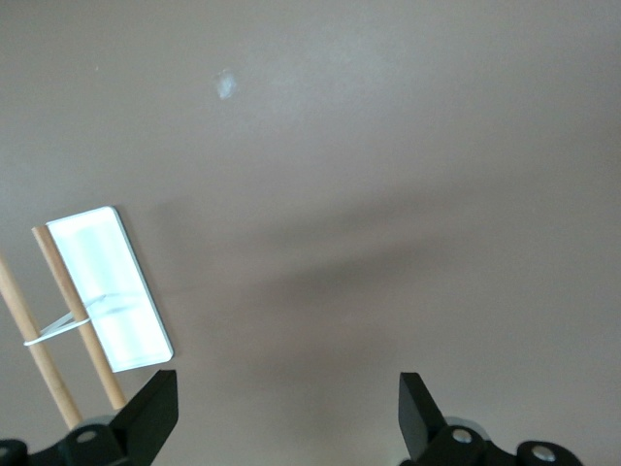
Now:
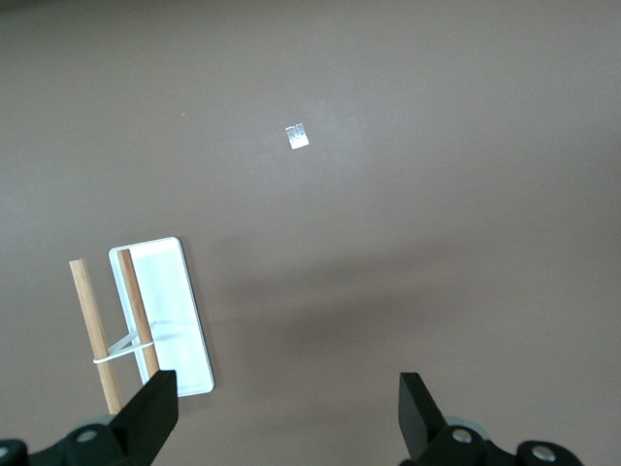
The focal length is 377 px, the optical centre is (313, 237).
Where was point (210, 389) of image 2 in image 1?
[169, 358]
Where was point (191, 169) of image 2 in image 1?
[116, 131]
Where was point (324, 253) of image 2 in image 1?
[269, 213]
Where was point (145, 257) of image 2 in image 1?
[80, 230]
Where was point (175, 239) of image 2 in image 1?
[109, 208]
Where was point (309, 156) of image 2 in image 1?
[241, 106]
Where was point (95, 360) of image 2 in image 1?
[26, 343]
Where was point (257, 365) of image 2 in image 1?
[213, 332]
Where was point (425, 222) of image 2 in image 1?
[376, 172]
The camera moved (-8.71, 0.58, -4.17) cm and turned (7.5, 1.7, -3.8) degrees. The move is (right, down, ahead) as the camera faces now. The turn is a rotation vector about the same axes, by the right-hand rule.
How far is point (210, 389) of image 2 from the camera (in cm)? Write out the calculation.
Match in image 1: (169, 358)
Lens distortion: small
Without the rotation = (169, 358) rotated by (-7.5, -1.7, 3.8) degrees = (138, 406)
Parallax in x = 138 - 210 = -72 px
Pixels from centre = 138 - 313 = -175 px
Depth = (focal length * move right - pixels from centre * move ahead) / parallax = (377 * (-8.71) - (-175) * (-4.17)) / (-72) = (-3283.67 - 729.75) / (-72) = -4013.42 / (-72) = 55.7 cm
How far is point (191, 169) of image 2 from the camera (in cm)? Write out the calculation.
Match in image 1: (116, 131)
Lens distortion: small
Without the rotation = (116, 131) rotated by (-7.5, -1.7, 3.8) degrees = (113, 169)
Parallax in x = 113 - 191 = -78 px
Pixels from centre = 113 - 313 = -200 px
Depth = (focal length * move right - pixels from centre * move ahead) / parallax = (377 * (-8.71) - (-200) * (-4.17)) / (-78) = (-3283.67 - 834) / (-78) = -4117.67 / (-78) = 52.8 cm
